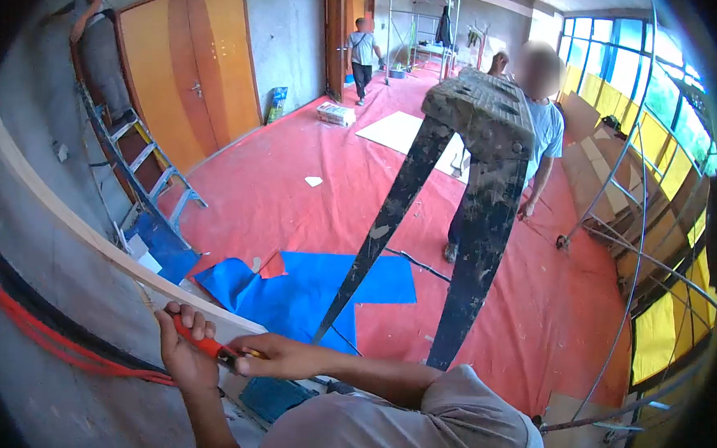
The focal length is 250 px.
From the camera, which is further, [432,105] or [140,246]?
[140,246]

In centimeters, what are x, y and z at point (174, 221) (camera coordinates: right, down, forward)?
(-150.1, -2.7, 164.4)

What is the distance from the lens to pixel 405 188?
0.365 meters

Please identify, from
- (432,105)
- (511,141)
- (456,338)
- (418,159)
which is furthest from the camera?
(456,338)

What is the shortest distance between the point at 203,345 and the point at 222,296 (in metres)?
1.495

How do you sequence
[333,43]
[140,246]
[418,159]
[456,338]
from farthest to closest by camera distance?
[333,43] > [140,246] > [456,338] > [418,159]

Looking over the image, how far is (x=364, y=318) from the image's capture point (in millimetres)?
1538

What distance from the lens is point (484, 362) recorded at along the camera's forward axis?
4.351 ft

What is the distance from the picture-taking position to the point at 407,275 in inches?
69.59

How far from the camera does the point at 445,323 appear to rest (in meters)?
0.522

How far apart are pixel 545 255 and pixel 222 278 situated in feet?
9.429

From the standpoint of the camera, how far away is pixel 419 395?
0.341 metres

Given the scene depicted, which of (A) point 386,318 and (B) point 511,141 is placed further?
(A) point 386,318

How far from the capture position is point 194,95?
6.998ft

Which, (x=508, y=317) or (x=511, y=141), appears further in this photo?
(x=508, y=317)

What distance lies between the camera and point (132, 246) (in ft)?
4.704

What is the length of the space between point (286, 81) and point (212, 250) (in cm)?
276.6

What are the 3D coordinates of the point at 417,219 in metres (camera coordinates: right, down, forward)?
(0.522, -0.041, 2.157)

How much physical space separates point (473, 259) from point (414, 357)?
1.241m

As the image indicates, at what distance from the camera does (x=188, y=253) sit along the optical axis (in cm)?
178.3

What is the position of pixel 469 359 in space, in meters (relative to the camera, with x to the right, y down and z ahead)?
(0.738, 0.870, 1.339)

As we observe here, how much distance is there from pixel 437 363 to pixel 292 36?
4155 millimetres

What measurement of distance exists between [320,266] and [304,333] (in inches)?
21.02
